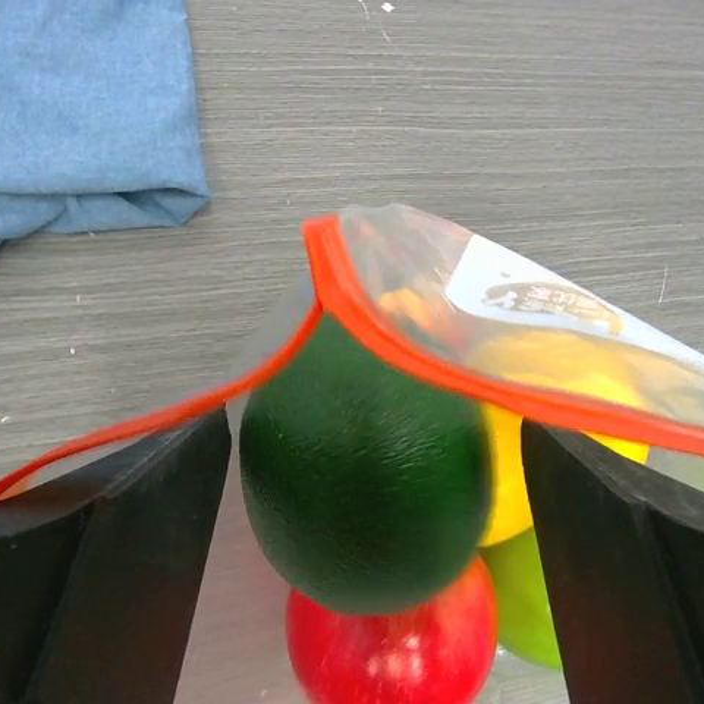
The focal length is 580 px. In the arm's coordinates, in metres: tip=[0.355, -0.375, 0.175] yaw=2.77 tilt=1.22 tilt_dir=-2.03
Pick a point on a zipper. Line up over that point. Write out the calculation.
Zipper: pixel (411, 354)
Where the gripper would land: (373, 420)
Error right in the picture: about 0.006 m
Error up in the picture: about 0.014 m
Picture right, in the arm's axes = (cos(yaw), sin(yaw)) = (cos(2.77), sin(2.77)) = (-0.932, 0.363)
Picture up, in the arm's axes = (-sin(yaw), cos(yaw)) = (-0.363, -0.932)
Move = error right * picture right + error up * picture up = 0.006 * (-0.932, 0.363) + 0.014 * (-0.363, -0.932) = (-0.011, -0.011) m
Target = tip + move = (0.355, -0.375) + (-0.011, -0.011) = (0.344, -0.386) m
Distance to move = sqrt((-0.011)^2 + (-0.011)^2) = 0.016 m
Lined up before the move (within 0.02 m)? 0.016 < 0.02, so yes
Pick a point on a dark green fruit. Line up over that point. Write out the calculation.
Dark green fruit: pixel (364, 470)
Where the gripper would land: (373, 420)
Error right in the picture: about -0.005 m
Error up in the picture: about -0.015 m
Picture right, in the arm's axes = (cos(yaw), sin(yaw)) = (cos(2.77), sin(2.77)) = (-0.932, 0.363)
Picture up, in the arm's axes = (-sin(yaw), cos(yaw)) = (-0.363, -0.932)
Move = error right * picture right + error up * picture up = -0.005 * (-0.932, 0.363) + (-0.015) * (-0.363, -0.932) = (0.010, 0.012) m
Target = tip + move = (0.355, -0.375) + (0.010, 0.012) = (0.365, -0.363) m
Distance to move = sqrt(0.010^2 + 0.012^2) = 0.016 m
Lined up before the move (within 0.02 m)? 0.016 < 0.02, so yes
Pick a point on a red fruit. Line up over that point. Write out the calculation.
Red fruit: pixel (389, 651)
Where the gripper would land: (373, 420)
Error right in the picture: about 0.018 m
Error up in the picture: about -0.063 m
Picture right, in the arm's axes = (cos(yaw), sin(yaw)) = (cos(2.77), sin(2.77)) = (-0.932, 0.363)
Picture up, in the arm's axes = (-sin(yaw), cos(yaw)) = (-0.363, -0.932)
Move = error right * picture right + error up * picture up = 0.018 * (-0.932, 0.363) + (-0.063) * (-0.363, -0.932) = (0.006, 0.065) m
Target = tip + move = (0.355, -0.375) + (0.006, 0.065) = (0.361, -0.310) m
Distance to move = sqrt(0.006^2 + 0.065^2) = 0.065 m
Lined up before the move (within 0.02 m)? 0.065 >= 0.02, so no
